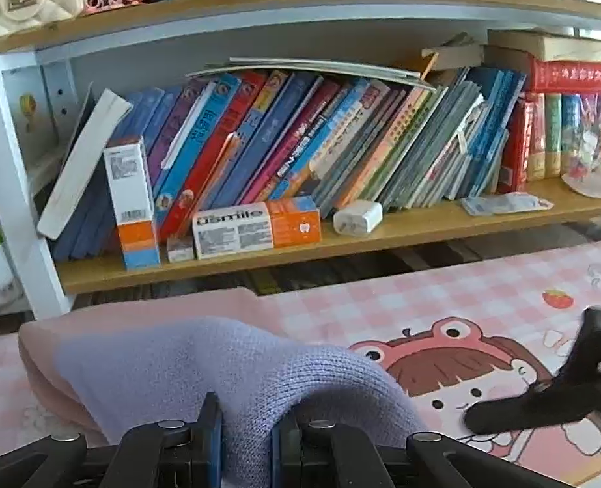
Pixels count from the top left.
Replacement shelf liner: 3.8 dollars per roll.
Using depth, how far is the bookshelf at (411, 227) from the desk mat at (476, 305)?
Just about 13.7 cm.
the depth at the desk mat at (476, 305)?
Estimated at 48.9 cm.
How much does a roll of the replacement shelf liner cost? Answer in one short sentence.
A roll costs 3.8 dollars.
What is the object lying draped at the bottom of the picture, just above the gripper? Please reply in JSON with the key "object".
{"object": "lavender and pink knitted fabric"}
Say the depth of the spot at pixel (226, 73).
Approximately 53.1 cm.
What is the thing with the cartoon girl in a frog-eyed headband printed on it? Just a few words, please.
A pink checked desk mat
Checking: how far is the bookshelf at (411, 227) from my camera right now?
It's about 58.5 cm away.
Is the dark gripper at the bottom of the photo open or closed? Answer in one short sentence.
I can't tell for sure, because the knitted fabric hides part of the gripper.
